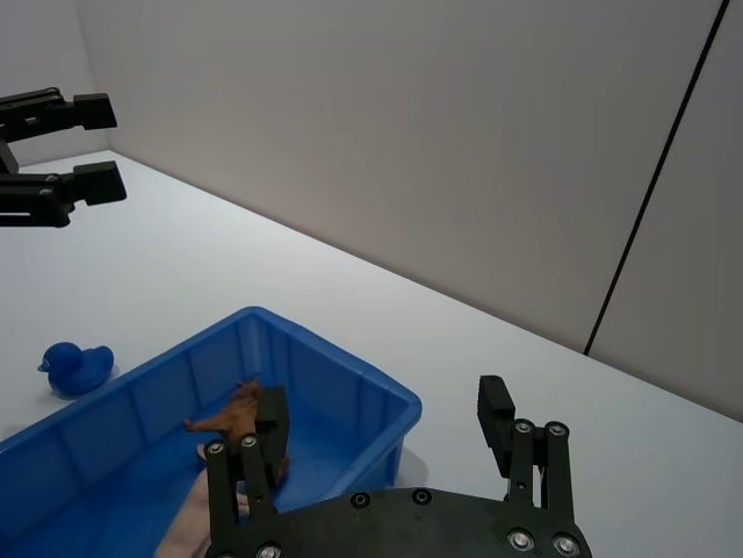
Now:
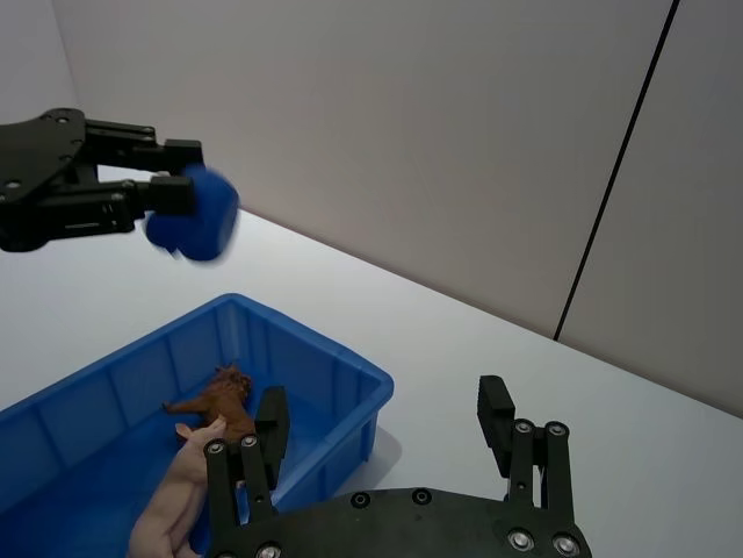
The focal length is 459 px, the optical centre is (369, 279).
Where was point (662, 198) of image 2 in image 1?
[705, 209]
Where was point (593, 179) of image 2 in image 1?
[630, 189]
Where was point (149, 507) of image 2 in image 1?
[169, 533]
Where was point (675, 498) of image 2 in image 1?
[724, 532]
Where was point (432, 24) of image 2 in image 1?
[459, 30]
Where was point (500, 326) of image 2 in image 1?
[529, 340]
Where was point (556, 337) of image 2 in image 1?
[587, 352]
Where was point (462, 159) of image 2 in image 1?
[490, 168]
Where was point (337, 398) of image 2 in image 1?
[361, 417]
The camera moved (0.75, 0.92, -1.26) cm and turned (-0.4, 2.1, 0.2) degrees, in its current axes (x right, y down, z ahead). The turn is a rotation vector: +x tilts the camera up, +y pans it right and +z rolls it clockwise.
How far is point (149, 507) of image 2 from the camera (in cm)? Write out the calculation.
In image 1: (169, 533)
Lens distortion: small
Corrected for the turn = (169, 533) rotated by (0.4, -2.1, -0.2) degrees = (150, 534)
Parallax in y = 534 - 507 = 27 px
Pixels from centre = 534 - 279 = 255 px
Depth = (focal length · move down - pixels from centre · move ahead) / parallax = (459 · 0.92 - 255 · (-1.26)) / 27 = (422.28 - (-321.3)) / 27 = 743.58 / 27 = 27.5 cm
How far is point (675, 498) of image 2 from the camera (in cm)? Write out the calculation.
In image 1: (724, 532)
Lens distortion: small
Corrected for the turn = (724, 532) rotated by (0.4, -2.1, -0.2) degrees = (697, 520)
Parallax in x = 697 - 675 = 22 px
Pixels from centre = 697 - 369 = 328 px
Depth = (focal length · move right - pixels from centre · move ahead) / parallax = (459 · 0.75 - 328 · (-1.26)) / 22 = (344.25 - (-413.28)) / 22 = 757.53 / 22 = 34.4 cm
